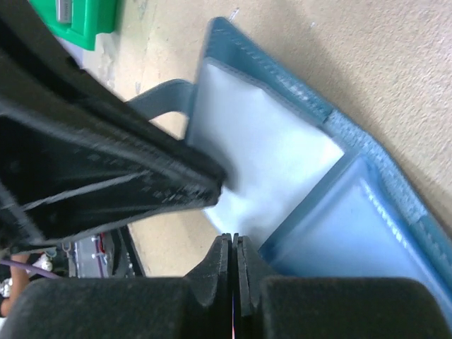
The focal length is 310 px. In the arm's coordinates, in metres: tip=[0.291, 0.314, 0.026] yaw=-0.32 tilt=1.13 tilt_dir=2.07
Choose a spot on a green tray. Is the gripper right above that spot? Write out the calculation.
Green tray: pixel (68, 32)
Going straight down, the gripper lands at: (241, 226)
Error right in the image ≈ -0.267 m
Error up in the image ≈ 0.150 m
Image right, in the arm's axes = (cos(yaw), sin(yaw)) = (cos(-0.32), sin(-0.32)) = (0.949, -0.315)
Image up, in the arm's axes = (-sin(yaw), cos(yaw)) = (0.315, 0.949)
Move = error right * image right + error up * image up = -0.267 * (0.949, -0.315) + 0.150 * (0.315, 0.949) = (-0.206, 0.226) m
New position = tip + move = (0.291, 0.314) + (-0.206, 0.226) = (0.085, 0.540) m
Length of the move = sqrt((-0.206)^2 + 0.226^2) = 0.306 m
Lined up (within 0.02 m)? 0.306 >= 0.02, so no
